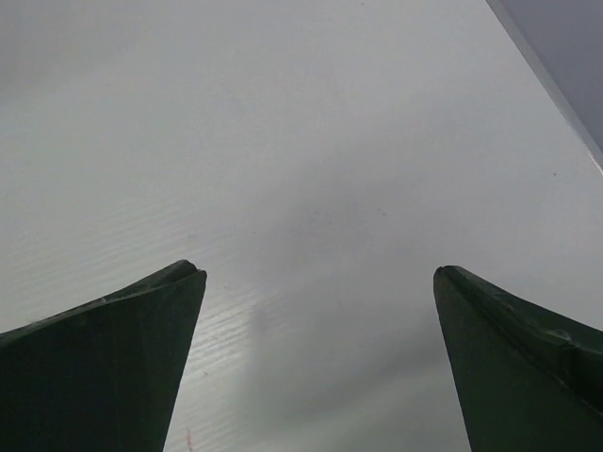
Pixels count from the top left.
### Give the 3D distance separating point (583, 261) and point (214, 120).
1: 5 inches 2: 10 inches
2

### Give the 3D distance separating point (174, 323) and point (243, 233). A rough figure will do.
5 inches

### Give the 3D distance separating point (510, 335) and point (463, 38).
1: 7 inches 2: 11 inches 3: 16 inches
2

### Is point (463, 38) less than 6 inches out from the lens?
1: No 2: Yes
1

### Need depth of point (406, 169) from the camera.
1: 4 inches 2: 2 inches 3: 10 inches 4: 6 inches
3

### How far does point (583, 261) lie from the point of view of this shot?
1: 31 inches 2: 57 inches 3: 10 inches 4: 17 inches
3

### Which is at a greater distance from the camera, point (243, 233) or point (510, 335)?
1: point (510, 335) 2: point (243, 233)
2

